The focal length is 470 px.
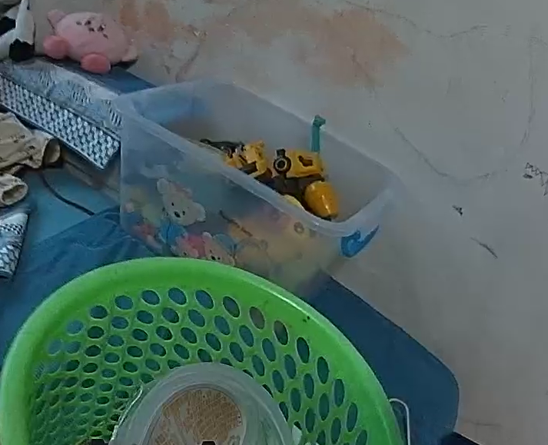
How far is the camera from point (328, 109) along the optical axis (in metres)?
0.880

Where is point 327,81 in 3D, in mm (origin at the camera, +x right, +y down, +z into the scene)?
(110, -266, 863)

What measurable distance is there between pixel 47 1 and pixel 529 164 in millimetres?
1058

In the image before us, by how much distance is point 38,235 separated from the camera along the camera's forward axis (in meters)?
0.759

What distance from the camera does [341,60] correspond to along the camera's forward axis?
2.745ft

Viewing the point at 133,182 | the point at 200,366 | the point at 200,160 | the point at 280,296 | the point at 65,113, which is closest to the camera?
the point at 200,366

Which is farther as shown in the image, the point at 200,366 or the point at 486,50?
the point at 486,50

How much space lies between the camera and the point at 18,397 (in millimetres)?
201

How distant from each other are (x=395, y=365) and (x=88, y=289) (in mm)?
661

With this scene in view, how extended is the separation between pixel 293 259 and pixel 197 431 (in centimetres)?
58.0

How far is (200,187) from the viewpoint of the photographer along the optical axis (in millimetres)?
712

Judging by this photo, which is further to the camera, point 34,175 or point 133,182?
point 34,175

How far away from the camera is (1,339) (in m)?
0.567

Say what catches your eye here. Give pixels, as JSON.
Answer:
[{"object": "green mesh basket", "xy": [149, 290]}, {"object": "clear plastic cup", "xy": [211, 428]}, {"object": "clear toy box", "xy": [248, 197]}]

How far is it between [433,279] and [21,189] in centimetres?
80.2

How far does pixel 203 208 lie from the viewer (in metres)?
0.724

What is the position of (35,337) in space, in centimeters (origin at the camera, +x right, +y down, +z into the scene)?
(-13.4, 6.2, 23.7)

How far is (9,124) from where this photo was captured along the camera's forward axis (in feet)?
2.900
